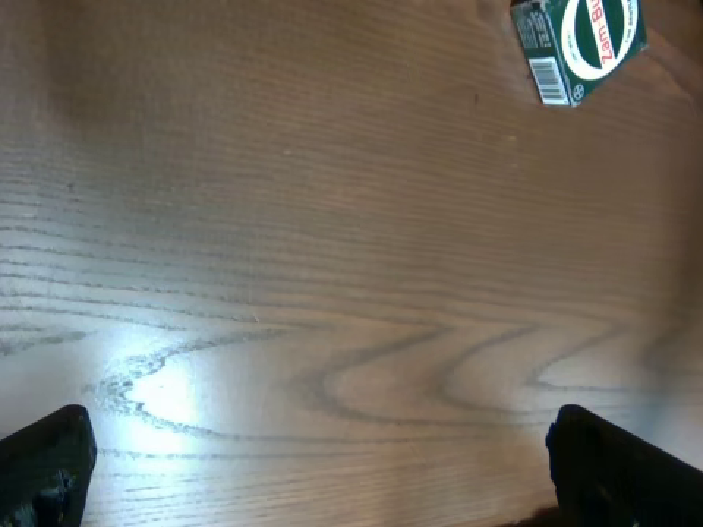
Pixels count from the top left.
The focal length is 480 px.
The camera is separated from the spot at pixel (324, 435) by 312 millimetres.
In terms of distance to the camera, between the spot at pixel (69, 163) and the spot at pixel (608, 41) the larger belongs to the spot at pixel (608, 41).
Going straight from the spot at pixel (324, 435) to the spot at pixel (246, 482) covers 57 millimetres.
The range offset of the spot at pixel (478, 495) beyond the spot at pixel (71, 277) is 202 millimetres.
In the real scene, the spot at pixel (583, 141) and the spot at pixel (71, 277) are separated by 321 millimetres, point to point.
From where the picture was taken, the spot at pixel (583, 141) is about 329 millimetres away.
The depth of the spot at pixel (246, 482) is 296 millimetres.
